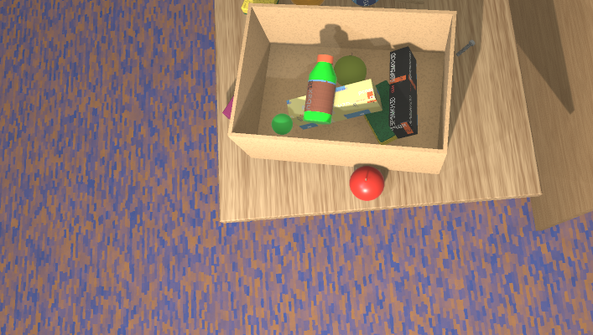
Prompt: Which lies at the greater depth: the bottle at pixel <320, 91> or the surface at <520, 328>?
Response: The surface at <520, 328>.

Prompt: Could you estimate how far the ball at pixel <282, 124> is from the camera (inches)?
Response: Approximately 39.5 inches.

Prompt: From where this photo was taken, how far away is the box at pixel <344, 103> (inches)?
Response: Approximately 39.6 inches.

